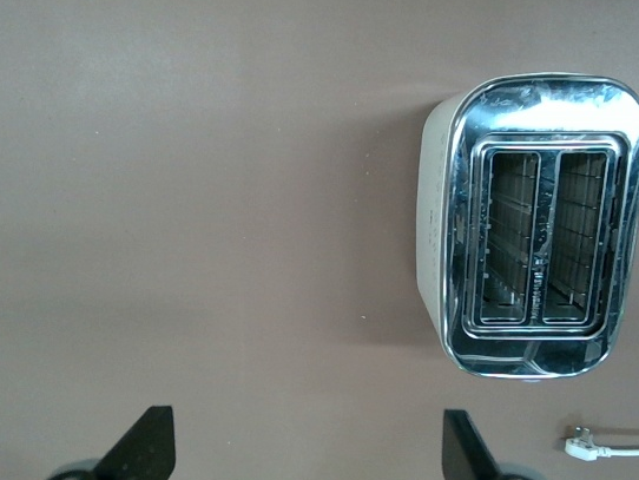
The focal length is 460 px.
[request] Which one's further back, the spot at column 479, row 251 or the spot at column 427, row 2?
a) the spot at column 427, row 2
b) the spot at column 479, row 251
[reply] a
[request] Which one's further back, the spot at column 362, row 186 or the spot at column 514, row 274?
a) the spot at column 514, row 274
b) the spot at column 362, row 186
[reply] b
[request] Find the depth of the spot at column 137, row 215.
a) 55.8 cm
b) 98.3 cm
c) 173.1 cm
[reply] a
